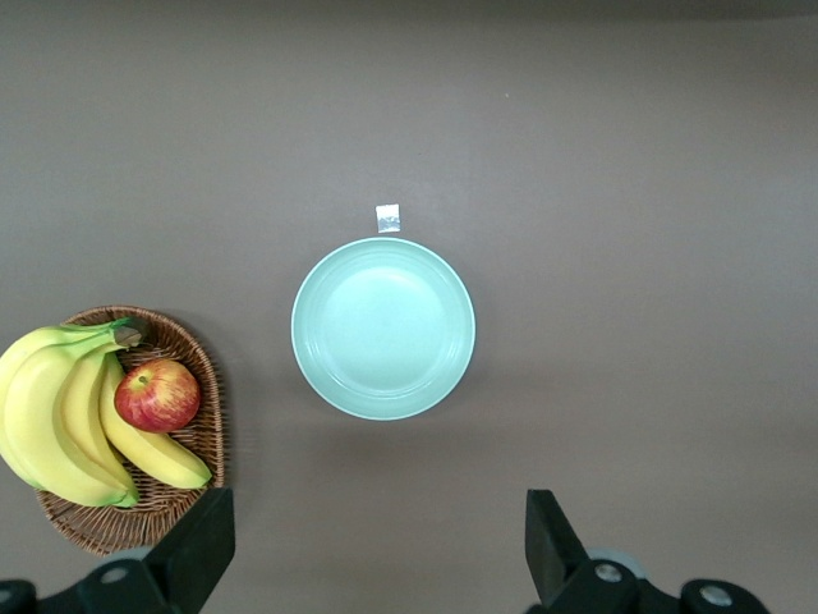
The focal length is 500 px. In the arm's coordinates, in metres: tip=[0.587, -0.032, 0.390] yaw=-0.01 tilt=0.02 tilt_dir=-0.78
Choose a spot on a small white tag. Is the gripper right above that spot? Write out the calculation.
Small white tag: at (387, 219)
Where the gripper would land: (399, 333)
Error right in the image ≈ -0.010 m
Error up in the image ≈ 0.125 m
Image right, in the arm's axes = (cos(yaw), sin(yaw)) = (cos(-0.01), sin(-0.01)) = (1.000, -0.010)
Image up, in the arm's axes = (-sin(yaw), cos(yaw)) = (0.010, 1.000)
Move = error right × image right + error up × image up = -0.010 × (1.000, -0.010) + 0.125 × (0.010, 1.000) = (-0.009, 0.125) m
Goal = tip + move = (0.587, -0.032) + (-0.009, 0.125) = (0.578, 0.093) m
Distance to move = √((-0.009)² + 0.125²) = 0.125 m
Lined up (within 0.02 m)? 0.125 ≥ 0.02, so no
